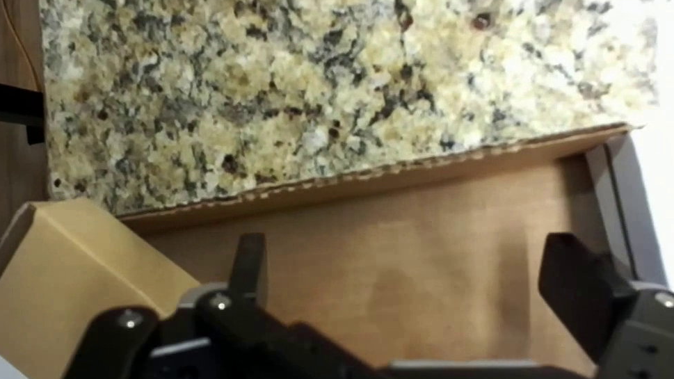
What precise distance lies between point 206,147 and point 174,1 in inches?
2.57

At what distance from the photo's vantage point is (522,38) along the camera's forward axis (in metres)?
0.188

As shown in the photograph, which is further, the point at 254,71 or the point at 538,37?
the point at 254,71

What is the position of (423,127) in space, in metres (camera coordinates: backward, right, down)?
(-0.196, 0.032, -0.023)

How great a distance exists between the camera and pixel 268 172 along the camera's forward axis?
0.210m

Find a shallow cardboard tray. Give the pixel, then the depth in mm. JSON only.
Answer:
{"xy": [421, 287], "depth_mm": 193}

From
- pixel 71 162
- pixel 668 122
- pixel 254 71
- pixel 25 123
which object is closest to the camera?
pixel 668 122

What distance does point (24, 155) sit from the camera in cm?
128.7

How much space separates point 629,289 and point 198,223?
15.7 cm

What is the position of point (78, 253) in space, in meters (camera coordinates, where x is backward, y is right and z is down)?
(-0.156, -0.081, 0.020)

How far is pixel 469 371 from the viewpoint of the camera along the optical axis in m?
0.097

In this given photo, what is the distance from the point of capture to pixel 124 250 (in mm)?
167

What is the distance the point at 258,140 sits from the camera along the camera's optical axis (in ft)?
0.692

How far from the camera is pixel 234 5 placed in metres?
0.214

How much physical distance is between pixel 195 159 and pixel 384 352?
11.2cm

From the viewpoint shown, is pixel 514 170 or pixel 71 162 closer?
pixel 514 170

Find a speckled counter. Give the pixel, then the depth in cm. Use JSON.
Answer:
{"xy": [317, 78], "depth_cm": 20.5}

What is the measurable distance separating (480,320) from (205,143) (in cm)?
13.1

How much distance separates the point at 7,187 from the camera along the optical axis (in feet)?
4.267
